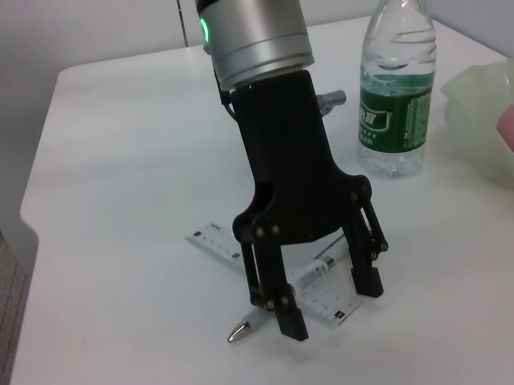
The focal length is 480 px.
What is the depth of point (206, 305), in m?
0.340
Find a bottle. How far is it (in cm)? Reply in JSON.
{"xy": [398, 48], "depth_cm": 37.9}
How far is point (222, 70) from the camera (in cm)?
25.5
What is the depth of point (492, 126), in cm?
47.4
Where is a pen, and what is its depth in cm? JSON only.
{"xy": [258, 317], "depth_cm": 31.9}
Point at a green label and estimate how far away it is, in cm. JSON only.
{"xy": [393, 122], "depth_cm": 40.7}
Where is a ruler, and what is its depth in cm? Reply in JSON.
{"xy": [329, 308], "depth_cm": 32.9}
